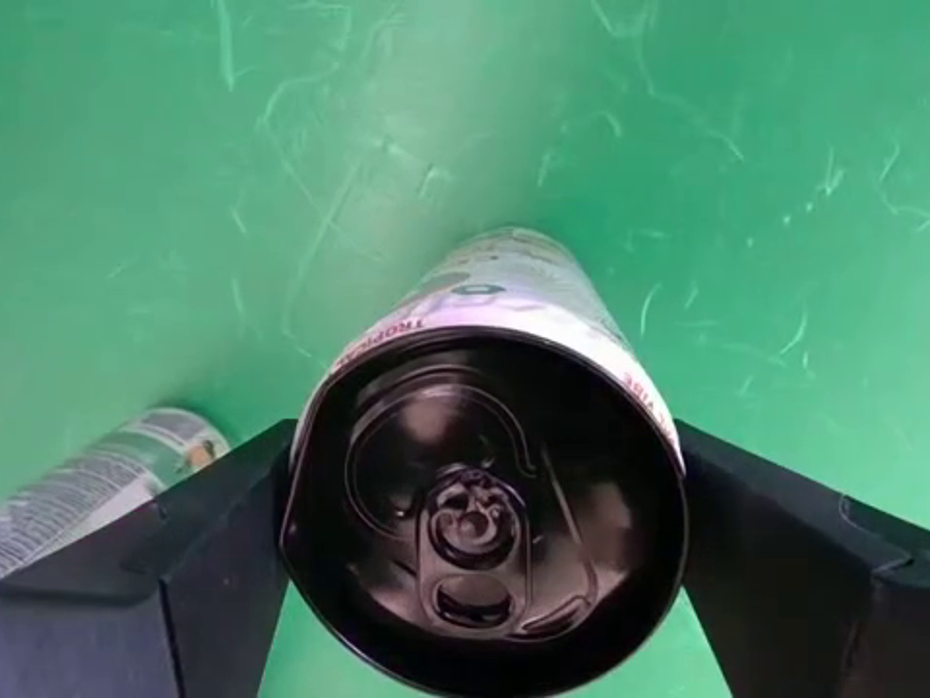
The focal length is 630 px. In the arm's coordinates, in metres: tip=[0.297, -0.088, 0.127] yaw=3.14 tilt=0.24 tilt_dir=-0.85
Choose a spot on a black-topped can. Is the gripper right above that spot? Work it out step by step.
Black-topped can: at (485, 520)
Going straight down, the gripper lands at: (497, 457)
Gap right in the image ≈ 0.000 m
Gap up in the image ≈ -0.001 m
Image right, in the arm's axes = (cos(yaw), sin(yaw)) = (cos(3.14), sin(3.14)) = (-1.000, 0.002)
Image up, in the arm's axes = (-sin(yaw), cos(yaw)) = (-0.002, -1.000)
Move = gap right × image right + gap up × image up = 0.000 × (-1.000, 0.002) + (-0.001) × (-0.002, -1.000) = (0.000, 0.001) m
New position = tip + move = (0.297, -0.088) + (0.000, 0.001) = (0.297, -0.087) m
Distance to move = √(0.000² + 0.001²) = 0.001 m
Lined up (within 0.02 m)? 0.001 < 0.02, so yes
